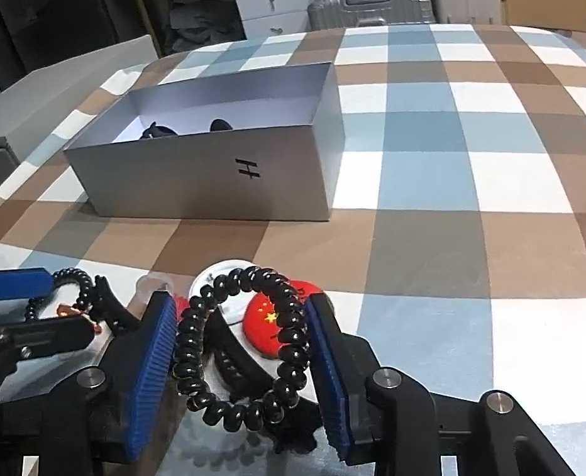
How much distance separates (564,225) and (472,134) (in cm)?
11.0

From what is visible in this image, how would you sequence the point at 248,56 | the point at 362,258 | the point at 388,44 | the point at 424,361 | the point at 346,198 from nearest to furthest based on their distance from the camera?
the point at 424,361 < the point at 362,258 < the point at 346,198 < the point at 388,44 < the point at 248,56

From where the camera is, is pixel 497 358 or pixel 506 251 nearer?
pixel 497 358

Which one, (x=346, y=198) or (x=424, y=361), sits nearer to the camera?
(x=424, y=361)

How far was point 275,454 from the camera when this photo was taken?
13.7 centimetres

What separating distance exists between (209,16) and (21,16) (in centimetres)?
123.9

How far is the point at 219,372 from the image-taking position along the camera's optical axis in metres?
0.164

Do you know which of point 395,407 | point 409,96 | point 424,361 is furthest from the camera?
point 409,96

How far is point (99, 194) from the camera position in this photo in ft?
0.851

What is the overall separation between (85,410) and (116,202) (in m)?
0.225

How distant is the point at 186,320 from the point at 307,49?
457mm

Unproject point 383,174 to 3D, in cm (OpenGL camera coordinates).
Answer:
(6.1, 4.1, -25.3)

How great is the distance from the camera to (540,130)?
255mm

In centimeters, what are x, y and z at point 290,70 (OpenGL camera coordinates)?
(0.0, 12.0, -26.1)

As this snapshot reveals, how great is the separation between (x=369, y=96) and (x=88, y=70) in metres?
0.446

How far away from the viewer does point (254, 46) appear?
53.9cm

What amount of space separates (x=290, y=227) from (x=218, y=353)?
0.094m

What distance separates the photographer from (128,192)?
25.1cm

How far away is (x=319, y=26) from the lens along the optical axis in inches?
51.07

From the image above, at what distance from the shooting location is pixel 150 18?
175.2 centimetres

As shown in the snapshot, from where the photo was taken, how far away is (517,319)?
15.7cm

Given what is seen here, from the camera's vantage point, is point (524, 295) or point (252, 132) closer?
point (524, 295)

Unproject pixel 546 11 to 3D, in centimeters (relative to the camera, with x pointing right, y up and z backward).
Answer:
(146.8, 117.7, -153.2)
